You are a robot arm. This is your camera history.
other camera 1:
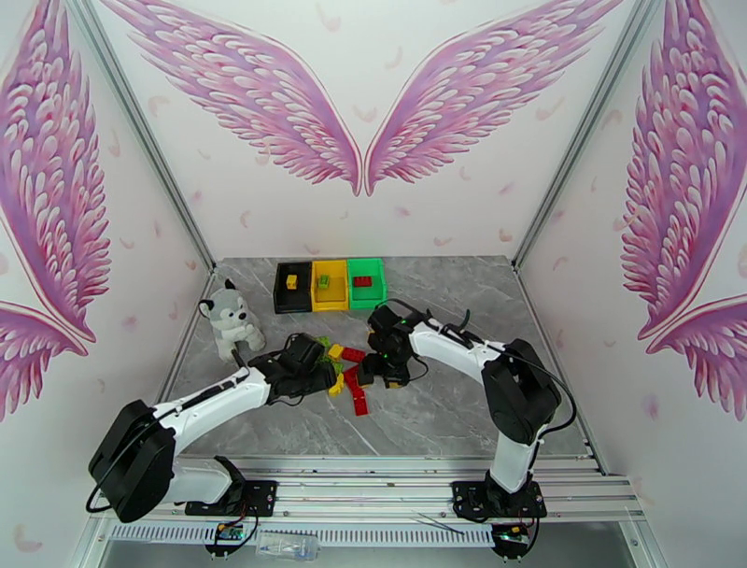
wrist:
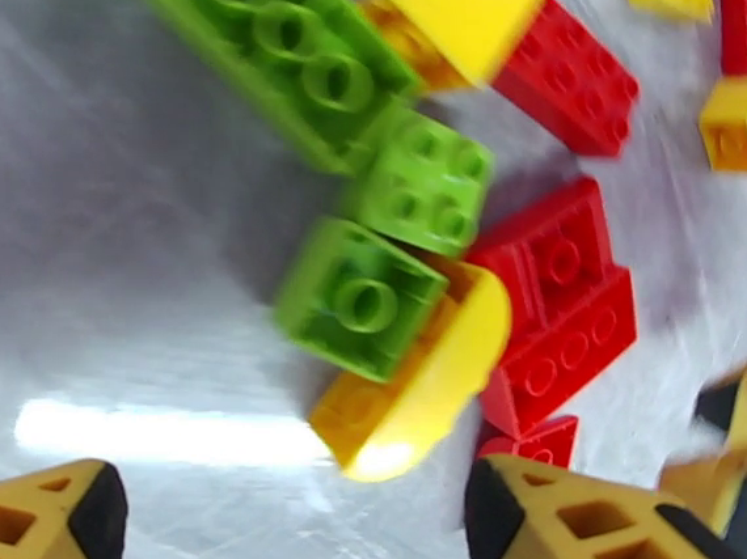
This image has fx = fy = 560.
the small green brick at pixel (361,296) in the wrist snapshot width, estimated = 3.6 cm
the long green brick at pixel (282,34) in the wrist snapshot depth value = 12.4 cm
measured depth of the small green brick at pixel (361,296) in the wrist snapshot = 13.6 cm
